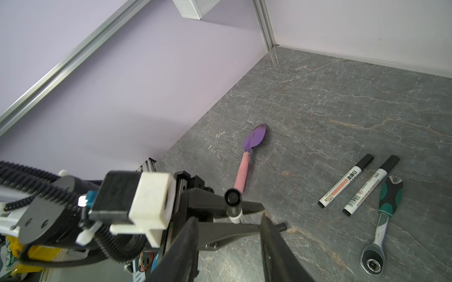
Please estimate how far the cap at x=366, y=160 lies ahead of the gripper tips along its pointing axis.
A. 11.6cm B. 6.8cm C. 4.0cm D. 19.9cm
D
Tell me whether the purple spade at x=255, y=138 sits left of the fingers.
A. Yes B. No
B
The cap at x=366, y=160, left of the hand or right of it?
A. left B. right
B
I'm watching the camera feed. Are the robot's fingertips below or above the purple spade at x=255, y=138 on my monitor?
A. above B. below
B
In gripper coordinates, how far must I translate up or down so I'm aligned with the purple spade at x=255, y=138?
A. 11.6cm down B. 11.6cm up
A
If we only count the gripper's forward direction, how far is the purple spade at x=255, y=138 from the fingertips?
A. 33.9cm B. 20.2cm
A
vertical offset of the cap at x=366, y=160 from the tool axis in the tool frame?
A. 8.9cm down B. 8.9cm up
A
